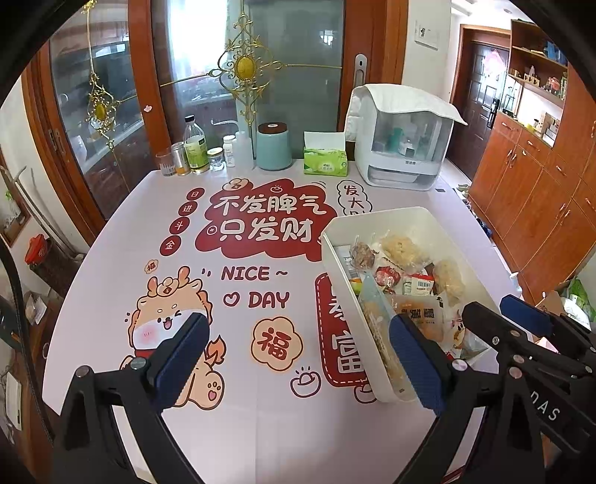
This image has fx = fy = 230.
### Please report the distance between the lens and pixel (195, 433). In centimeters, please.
22.5 centimeters

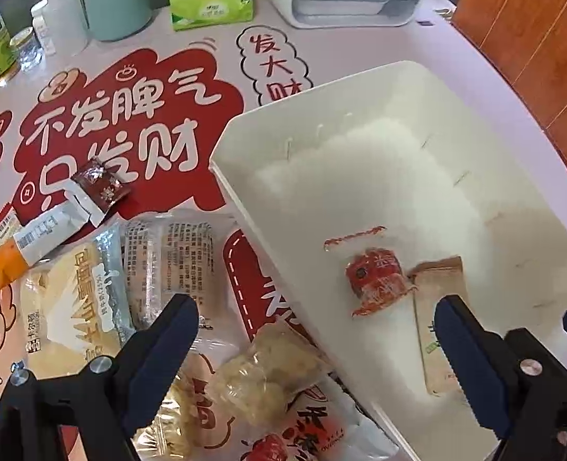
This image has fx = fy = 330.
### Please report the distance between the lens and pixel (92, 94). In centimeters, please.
35.7 centimeters

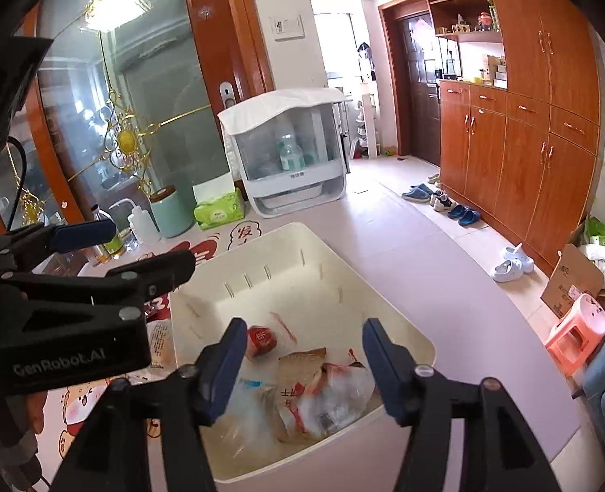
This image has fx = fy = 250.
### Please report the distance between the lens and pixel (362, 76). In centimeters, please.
254.5 centimeters

